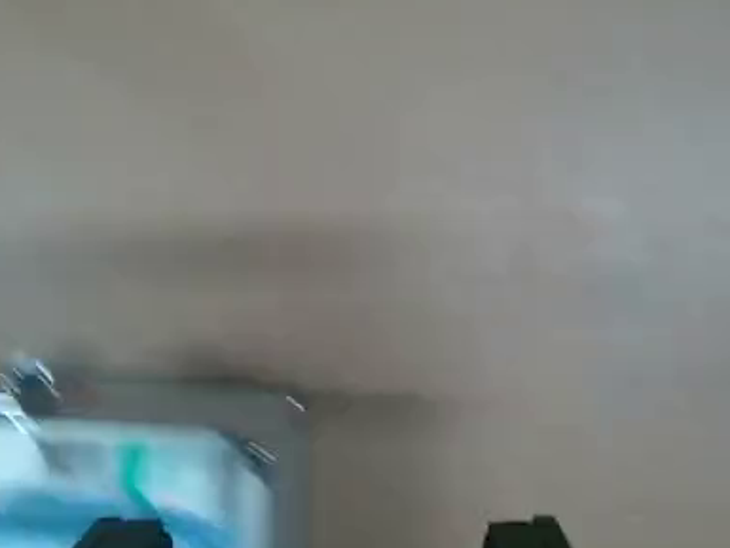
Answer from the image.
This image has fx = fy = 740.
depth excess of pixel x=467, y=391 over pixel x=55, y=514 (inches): 3
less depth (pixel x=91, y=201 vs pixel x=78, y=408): pixel x=78, y=408
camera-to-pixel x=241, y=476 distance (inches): 13
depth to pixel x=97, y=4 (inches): 17
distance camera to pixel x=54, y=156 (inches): 18
